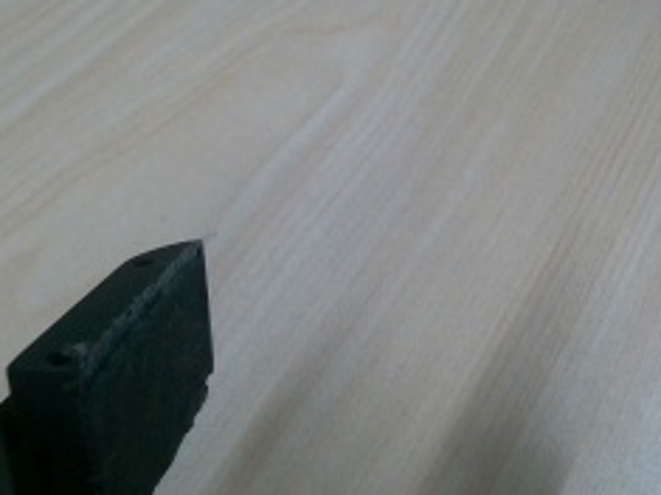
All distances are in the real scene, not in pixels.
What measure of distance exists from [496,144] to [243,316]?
0.256 feet

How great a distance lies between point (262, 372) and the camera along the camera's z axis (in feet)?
0.424

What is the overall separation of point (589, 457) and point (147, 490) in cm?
8.5

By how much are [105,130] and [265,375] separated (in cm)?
7.7

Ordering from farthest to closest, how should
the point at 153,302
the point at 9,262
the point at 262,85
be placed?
the point at 262,85 > the point at 9,262 > the point at 153,302

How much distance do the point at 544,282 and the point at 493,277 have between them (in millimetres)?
12

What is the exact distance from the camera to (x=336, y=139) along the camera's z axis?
15.8cm

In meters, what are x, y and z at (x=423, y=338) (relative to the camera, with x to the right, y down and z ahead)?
(0.020, 0.020, 0.132)

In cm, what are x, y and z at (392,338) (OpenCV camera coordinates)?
(1.4, 2.0, 13.2)

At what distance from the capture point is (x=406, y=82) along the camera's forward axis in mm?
168

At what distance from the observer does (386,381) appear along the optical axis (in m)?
0.128

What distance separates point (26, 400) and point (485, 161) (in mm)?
118

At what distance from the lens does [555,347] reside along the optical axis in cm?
13.0

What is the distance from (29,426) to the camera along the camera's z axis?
0.069 meters

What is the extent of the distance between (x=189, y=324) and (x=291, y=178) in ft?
0.222

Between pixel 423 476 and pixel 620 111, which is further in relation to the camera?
pixel 620 111

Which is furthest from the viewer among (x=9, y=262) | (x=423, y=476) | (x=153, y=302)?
(x=9, y=262)

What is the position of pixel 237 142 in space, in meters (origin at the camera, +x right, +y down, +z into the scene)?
(-0.023, -0.027, 0.158)

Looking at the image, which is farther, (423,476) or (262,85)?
(262,85)

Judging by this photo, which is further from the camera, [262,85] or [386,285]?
[262,85]

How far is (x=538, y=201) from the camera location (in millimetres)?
148

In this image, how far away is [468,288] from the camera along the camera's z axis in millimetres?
137

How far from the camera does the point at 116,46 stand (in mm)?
175
